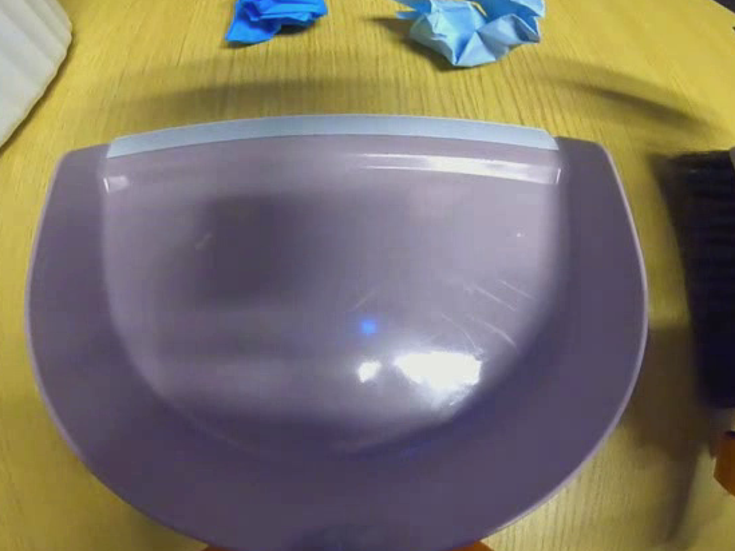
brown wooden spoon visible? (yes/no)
no
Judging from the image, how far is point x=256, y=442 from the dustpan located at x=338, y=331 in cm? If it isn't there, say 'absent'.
roughly 5.3 centimeters
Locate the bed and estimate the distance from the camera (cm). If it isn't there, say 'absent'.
absent
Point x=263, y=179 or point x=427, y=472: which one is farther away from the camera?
point x=263, y=179
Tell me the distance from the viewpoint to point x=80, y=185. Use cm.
roughly 13.8 centimeters
